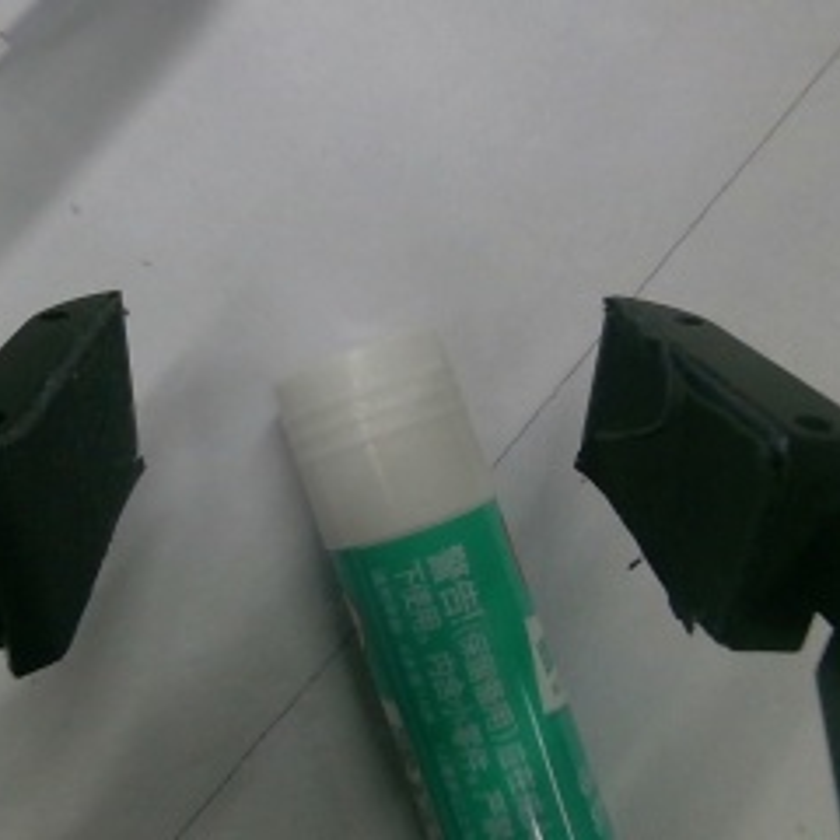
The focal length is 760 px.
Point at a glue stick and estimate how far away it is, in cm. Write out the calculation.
Pixel: (390, 463)
Edge pixels: (358, 635), (524, 579)
Span in pixels = sqrt((524 - 358)^2 + (635 - 579)^2) = 175 px
Real span: about 2.4 cm
Distance from the camera = focal length * real span / span in pixels = 760 * 2.4 / 175 = 10.4 cm
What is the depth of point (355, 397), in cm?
10.1
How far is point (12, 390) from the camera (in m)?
0.082
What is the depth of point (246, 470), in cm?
12.3
